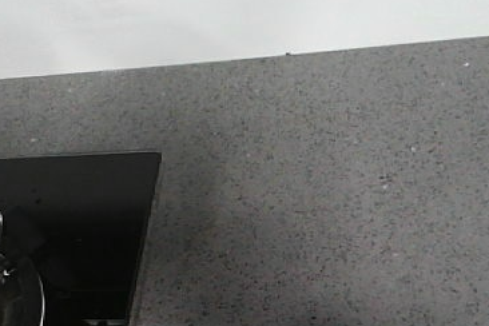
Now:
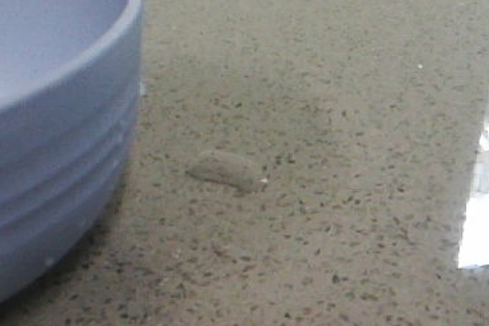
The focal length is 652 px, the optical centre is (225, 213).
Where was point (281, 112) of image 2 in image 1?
out of view
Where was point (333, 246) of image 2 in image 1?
out of view
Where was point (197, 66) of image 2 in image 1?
[431, 325]
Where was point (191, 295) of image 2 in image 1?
out of view
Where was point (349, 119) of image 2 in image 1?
out of view
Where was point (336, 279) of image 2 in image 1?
out of view
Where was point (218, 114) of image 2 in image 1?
out of view
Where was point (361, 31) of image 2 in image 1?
out of view
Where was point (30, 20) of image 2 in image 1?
out of view
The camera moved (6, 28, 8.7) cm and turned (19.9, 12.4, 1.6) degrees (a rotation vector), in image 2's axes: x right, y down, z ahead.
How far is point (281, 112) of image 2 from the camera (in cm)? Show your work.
Match in image 1: out of view, so can't triangulate
Depth ≈ 26.2 cm
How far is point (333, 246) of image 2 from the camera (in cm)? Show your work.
Match in image 1: out of view, so can't triangulate
Depth ≈ 19.6 cm
